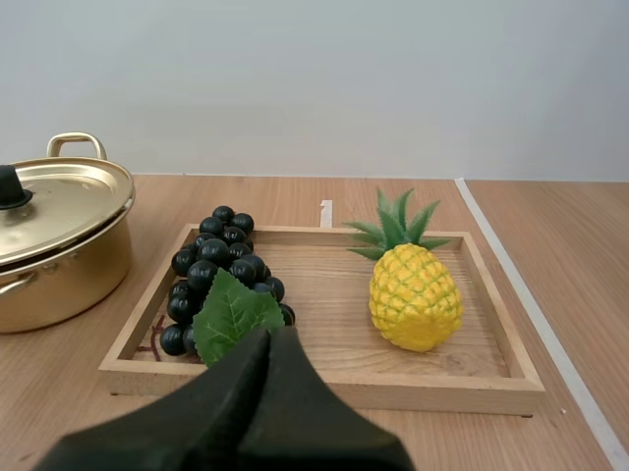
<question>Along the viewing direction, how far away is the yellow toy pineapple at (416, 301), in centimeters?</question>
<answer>~22.1 centimetres</answer>
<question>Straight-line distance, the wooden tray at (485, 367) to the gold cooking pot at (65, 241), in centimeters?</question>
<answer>~28.7 centimetres</answer>
